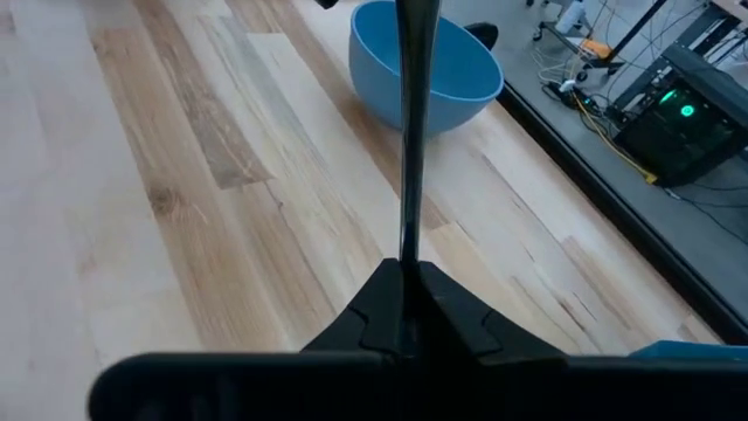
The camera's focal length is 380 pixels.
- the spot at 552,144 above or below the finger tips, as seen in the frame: above
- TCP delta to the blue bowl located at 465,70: 8 cm to the right / 6 cm up / 33 cm forward
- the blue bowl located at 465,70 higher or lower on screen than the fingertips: higher
